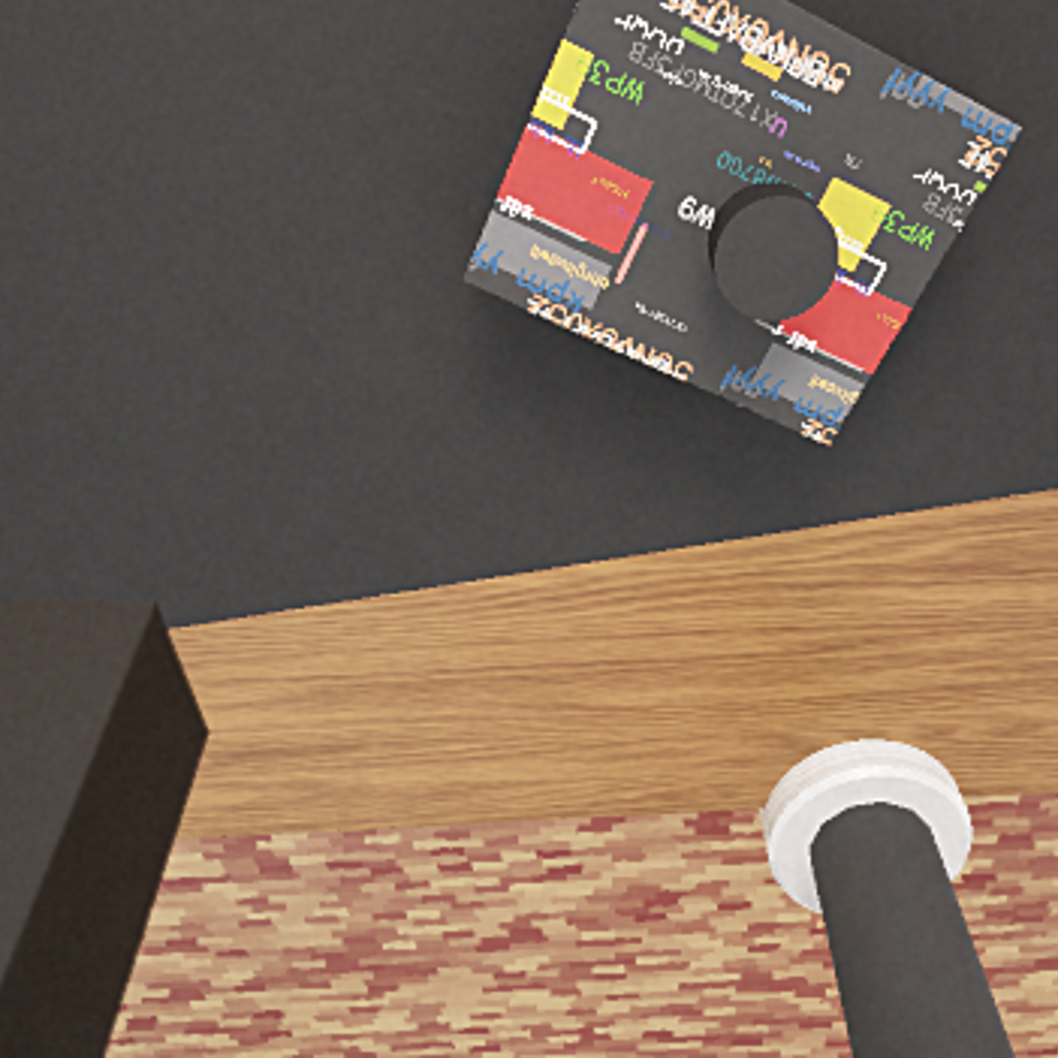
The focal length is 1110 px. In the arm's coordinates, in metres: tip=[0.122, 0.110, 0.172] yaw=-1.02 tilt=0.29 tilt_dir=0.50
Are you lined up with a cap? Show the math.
Cap: pixel (773, 251)
Where the gripper would land: (633, 177)
Offset right in the image: about 0.040 m
Offset up in the image: about -0.017 m
Image right, in the arm's axes = (cos(yaw), sin(yaw)) = (cos(-1.02), sin(-1.02)) = (0.523, -0.852)
Image up, in the arm's axes = (-sin(yaw), cos(yaw)) = (0.852, 0.523)
Move = offset right * image right + offset up * image up = 0.040 * (0.523, -0.852) + (-0.017) * (0.852, 0.523) = (0.006, -0.043) m
Goal = tip + move = (0.122, 0.110) + (0.006, -0.043) = (0.128, 0.067) m
Length of the move = sqrt(0.006^2 + (-0.043)^2) = 0.043 m
Lined up (within 0.02 m)? 0.043 >= 0.02, so no
